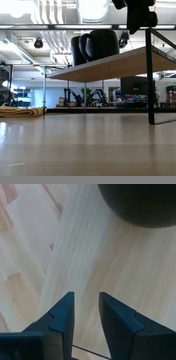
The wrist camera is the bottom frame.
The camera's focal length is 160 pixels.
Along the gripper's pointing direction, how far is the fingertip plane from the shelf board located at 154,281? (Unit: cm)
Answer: 5.7
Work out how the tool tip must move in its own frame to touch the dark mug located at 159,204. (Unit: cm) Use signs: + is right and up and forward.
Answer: (3.6, 6.1, 0.2)
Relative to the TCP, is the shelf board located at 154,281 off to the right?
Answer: Yes
